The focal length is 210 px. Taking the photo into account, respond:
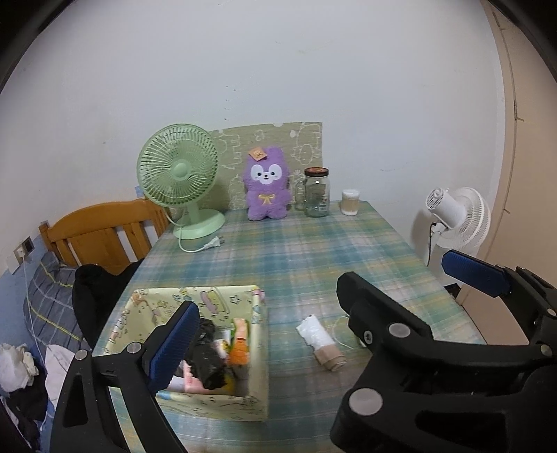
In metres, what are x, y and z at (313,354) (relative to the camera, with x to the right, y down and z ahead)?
(0.048, 0.160, 0.280)

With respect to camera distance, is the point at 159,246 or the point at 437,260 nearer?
the point at 159,246

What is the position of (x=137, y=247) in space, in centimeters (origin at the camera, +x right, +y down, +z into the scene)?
(-60.4, 1.5, 75.9)

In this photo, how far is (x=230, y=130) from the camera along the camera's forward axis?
23.38 inches

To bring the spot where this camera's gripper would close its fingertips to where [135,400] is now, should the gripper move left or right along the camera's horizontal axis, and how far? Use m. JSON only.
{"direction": "left", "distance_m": 0.045}

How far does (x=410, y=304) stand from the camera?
33.0 cm

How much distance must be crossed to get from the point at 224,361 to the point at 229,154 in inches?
23.82

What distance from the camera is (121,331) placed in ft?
0.69

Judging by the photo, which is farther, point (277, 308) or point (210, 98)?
point (210, 98)

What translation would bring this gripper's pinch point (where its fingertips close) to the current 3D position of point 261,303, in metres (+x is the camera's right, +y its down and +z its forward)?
(-0.024, 0.040, 0.129)

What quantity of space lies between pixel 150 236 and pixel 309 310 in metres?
0.72

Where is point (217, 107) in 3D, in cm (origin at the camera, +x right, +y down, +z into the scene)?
(-19.8, -42.3, 54.9)

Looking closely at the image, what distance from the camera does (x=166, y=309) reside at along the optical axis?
0.929ft

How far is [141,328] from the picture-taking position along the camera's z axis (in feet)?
0.83

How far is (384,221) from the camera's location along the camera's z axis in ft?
1.98

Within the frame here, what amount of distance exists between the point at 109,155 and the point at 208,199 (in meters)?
0.45

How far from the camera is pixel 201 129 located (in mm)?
437

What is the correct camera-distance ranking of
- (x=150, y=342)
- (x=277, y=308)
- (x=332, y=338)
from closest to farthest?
1. (x=150, y=342)
2. (x=332, y=338)
3. (x=277, y=308)

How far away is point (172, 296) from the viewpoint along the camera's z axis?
0.27m

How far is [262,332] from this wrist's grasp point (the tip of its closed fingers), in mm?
122

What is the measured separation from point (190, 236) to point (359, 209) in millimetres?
541

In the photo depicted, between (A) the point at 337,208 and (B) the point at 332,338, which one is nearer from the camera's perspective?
(B) the point at 332,338

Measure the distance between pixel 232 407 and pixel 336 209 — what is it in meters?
0.64

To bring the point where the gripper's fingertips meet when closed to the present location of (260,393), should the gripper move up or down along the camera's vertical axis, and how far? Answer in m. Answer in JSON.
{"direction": "down", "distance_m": 0.108}

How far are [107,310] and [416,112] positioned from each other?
4.596ft

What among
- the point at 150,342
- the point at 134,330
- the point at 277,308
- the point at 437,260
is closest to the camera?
the point at 150,342

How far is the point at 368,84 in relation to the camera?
524mm
